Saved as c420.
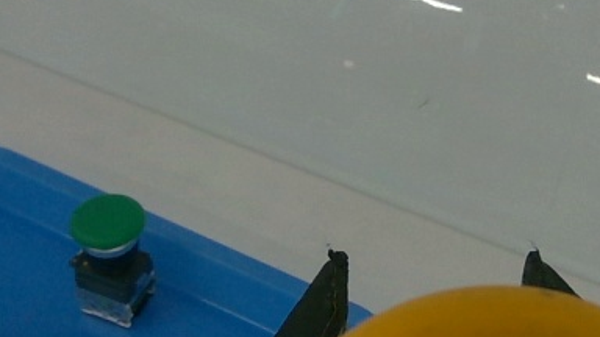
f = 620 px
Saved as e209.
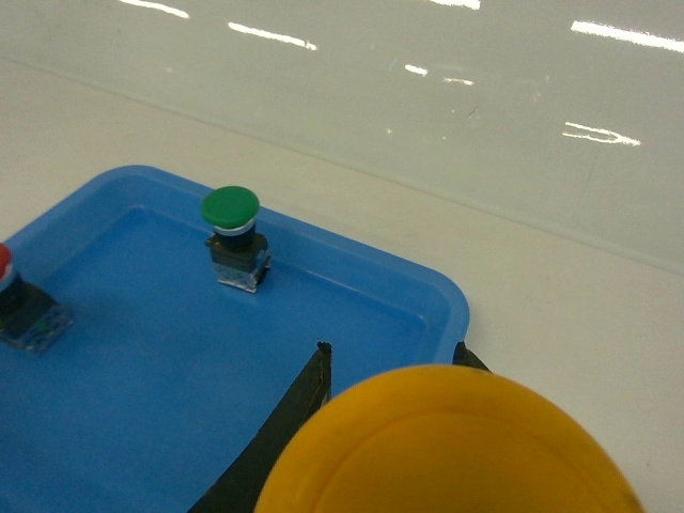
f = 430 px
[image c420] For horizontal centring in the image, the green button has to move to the right.
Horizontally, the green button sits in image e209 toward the left.
